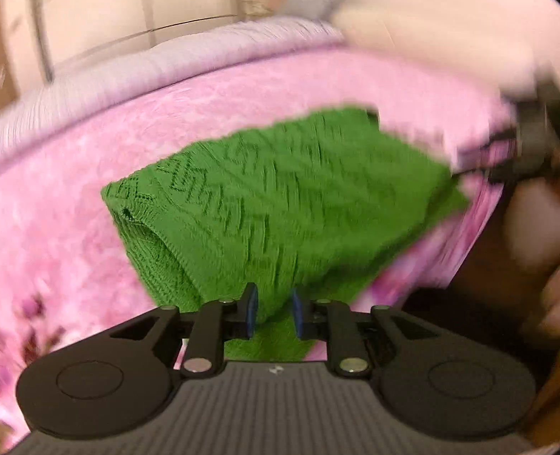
**Question:** Please report the distance between the lens and the pink flowered blanket near column 67, row 210. I need it in inches.
**Answer:** 12 inches

**Question:** From this vantage point, how far off is the green knitted sweater near column 274, row 207, in inches?
**Answer:** 9 inches

**Question:** For this image, determine the depth of the surface at column 125, row 283. I need it in inches.
**Answer:** 8 inches

**Question:** Tell me how far into the scene the surface at column 202, row 11 sits, measured from the camera. I need it in inches.
**Answer:** 63 inches

**Question:** Is the distance from the camera to the surface at column 169, row 139 smaller than the distance from the camera to the surface at column 246, row 132? Write 1 for yes and 0 for no.
**Answer:** 0

**Question:** From the camera's viewpoint, is the surface at column 287, row 267 closer in than the surface at column 459, row 136? Write 1 for yes and 0 for no.
**Answer:** 1

**Question:** Estimate the distance between the camera and the surface at column 451, row 152. I need it in inches.
**Answer:** 14 inches

**Question:** For the log: distance between the surface at column 169, row 139 and the green knitted sweater near column 274, row 207, in inches?
**Answer:** 13 inches

